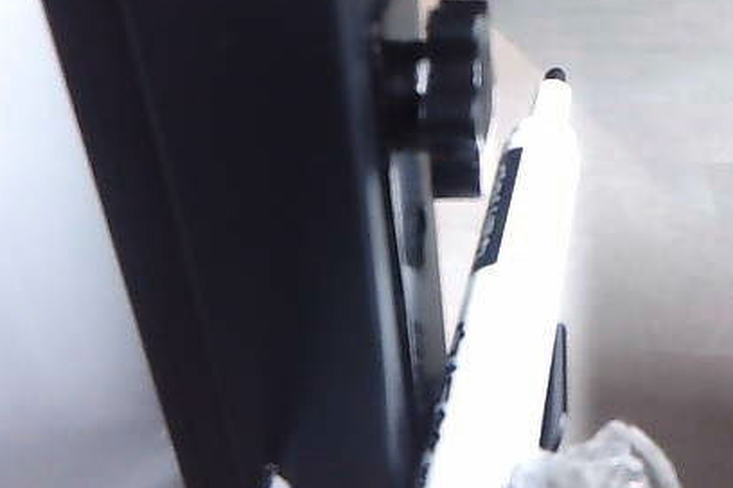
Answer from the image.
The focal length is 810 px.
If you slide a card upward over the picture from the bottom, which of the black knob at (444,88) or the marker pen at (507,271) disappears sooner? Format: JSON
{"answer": "the marker pen"}
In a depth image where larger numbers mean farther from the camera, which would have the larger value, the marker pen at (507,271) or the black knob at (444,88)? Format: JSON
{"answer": "the marker pen"}
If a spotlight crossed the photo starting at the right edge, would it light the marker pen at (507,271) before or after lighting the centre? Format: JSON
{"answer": "before"}
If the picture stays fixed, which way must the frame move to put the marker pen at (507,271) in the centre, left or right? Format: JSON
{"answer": "right"}
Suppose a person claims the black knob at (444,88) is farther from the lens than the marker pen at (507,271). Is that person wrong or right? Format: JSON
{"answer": "wrong"}
